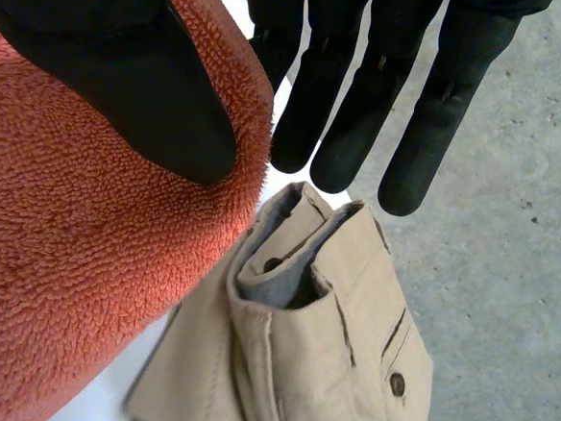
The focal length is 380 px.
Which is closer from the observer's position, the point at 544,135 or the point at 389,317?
the point at 389,317

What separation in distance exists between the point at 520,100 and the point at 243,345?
0.464 metres

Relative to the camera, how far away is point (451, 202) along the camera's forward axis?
520mm

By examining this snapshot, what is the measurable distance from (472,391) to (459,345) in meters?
0.088

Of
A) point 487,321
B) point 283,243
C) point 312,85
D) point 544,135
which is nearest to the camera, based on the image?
point 312,85

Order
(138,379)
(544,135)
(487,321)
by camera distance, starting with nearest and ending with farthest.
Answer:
(138,379), (544,135), (487,321)

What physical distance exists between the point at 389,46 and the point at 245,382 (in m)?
0.140

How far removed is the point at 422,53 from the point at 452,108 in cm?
41.3

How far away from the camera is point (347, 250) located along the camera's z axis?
0.246 meters

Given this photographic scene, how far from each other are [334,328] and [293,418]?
0.038 m

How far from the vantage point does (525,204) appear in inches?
19.15

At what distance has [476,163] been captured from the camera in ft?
1.614

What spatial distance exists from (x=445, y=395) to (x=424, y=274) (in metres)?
0.224

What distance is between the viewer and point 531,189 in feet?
1.570

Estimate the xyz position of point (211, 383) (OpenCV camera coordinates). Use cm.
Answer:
(-2.9, 7.4, 16.2)

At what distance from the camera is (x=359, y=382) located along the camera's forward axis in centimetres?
18.6

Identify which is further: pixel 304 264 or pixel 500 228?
pixel 500 228

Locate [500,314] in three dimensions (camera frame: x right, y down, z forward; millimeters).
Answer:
(320, 152, 547)

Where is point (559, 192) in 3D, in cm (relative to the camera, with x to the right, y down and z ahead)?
(35.2, -2.2, 46.9)

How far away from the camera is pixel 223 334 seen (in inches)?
6.86

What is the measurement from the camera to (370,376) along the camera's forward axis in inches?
8.24

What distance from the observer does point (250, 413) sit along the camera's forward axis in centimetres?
15.6

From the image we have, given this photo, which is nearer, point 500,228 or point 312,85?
point 312,85
